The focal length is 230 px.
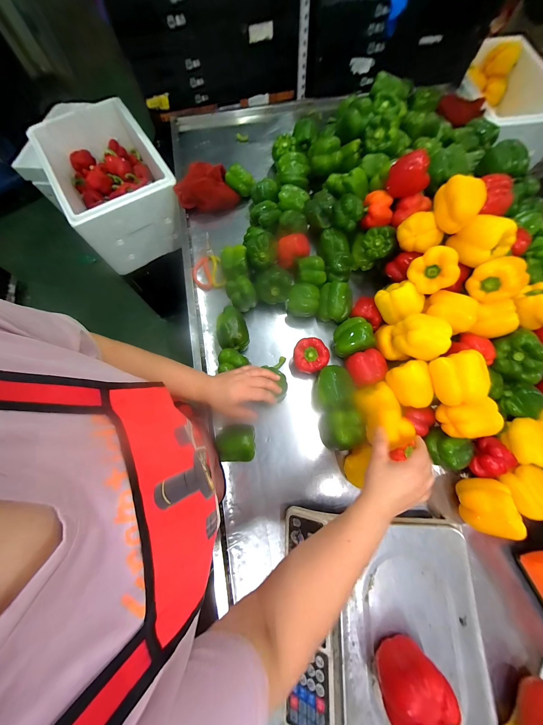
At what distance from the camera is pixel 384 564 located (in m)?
0.402

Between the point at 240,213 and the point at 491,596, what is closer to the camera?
the point at 491,596

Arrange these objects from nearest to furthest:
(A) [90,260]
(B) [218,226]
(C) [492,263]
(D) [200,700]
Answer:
(D) [200,700] < (C) [492,263] < (B) [218,226] < (A) [90,260]

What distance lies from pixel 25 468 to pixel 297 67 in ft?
4.344

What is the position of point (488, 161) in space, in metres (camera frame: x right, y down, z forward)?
(0.481, -0.446, 0.521)

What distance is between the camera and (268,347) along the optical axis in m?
0.613

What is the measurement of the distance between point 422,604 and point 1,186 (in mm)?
2588

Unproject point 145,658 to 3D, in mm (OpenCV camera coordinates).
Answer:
(-91, 214, 170)

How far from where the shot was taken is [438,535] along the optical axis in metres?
0.411

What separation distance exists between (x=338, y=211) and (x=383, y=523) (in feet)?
2.180

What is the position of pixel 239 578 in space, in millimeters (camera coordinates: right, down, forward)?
(-65, 433, 471)

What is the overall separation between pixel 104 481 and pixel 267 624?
0.259 metres

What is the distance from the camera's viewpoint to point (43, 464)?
0.173 m

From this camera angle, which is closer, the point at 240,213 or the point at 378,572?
the point at 378,572

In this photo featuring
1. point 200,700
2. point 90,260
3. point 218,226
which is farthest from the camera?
point 90,260

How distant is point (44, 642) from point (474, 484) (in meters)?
0.637

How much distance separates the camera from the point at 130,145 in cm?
88.7

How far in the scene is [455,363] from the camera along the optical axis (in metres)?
0.444

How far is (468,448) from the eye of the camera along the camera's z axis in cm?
47.9

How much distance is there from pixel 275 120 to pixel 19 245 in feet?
5.224

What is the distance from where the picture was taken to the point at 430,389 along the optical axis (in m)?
0.467

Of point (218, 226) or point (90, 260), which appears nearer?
point (218, 226)

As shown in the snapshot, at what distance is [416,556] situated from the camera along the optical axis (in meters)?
0.403
